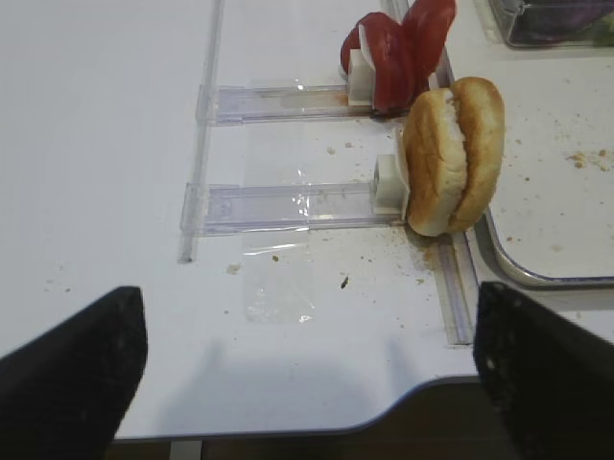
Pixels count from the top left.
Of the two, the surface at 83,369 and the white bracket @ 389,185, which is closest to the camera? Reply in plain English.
The surface at 83,369 is in front.
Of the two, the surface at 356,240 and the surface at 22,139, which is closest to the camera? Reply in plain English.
The surface at 356,240 is in front.
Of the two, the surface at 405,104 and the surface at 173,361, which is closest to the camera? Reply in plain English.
The surface at 173,361 is in front.
